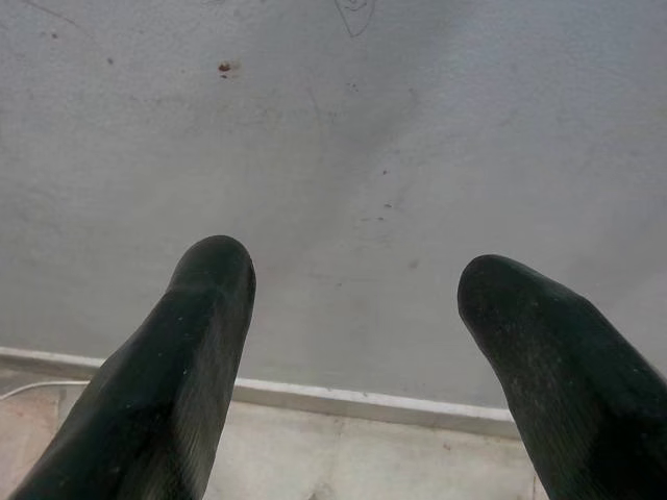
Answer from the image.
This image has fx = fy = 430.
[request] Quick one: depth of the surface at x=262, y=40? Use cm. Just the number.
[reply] 31.6
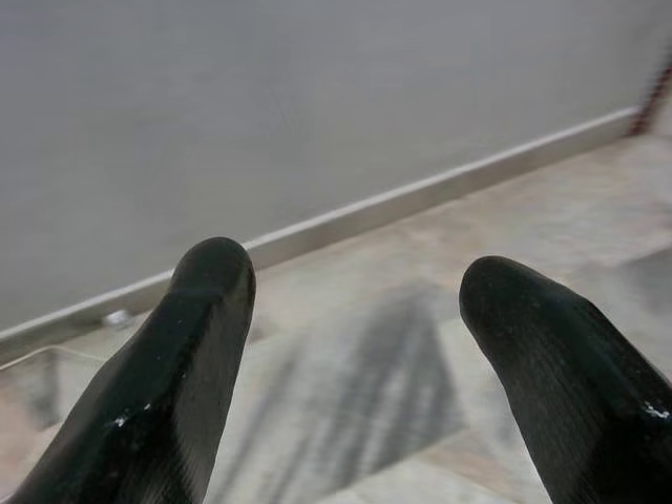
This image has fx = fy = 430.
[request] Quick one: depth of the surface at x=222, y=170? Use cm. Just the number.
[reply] 79.9
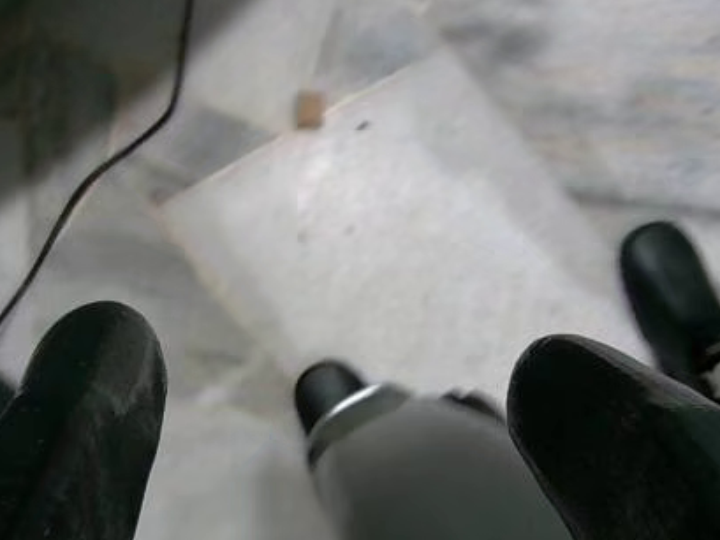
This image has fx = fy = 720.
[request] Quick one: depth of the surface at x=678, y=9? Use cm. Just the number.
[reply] 65.9
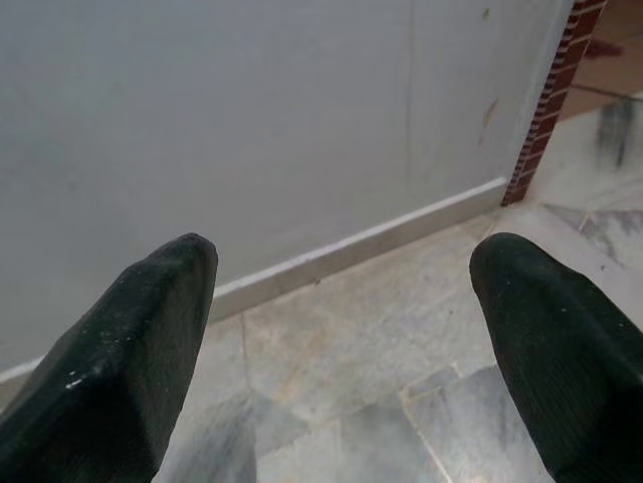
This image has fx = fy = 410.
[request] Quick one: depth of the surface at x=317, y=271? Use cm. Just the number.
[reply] 90.7
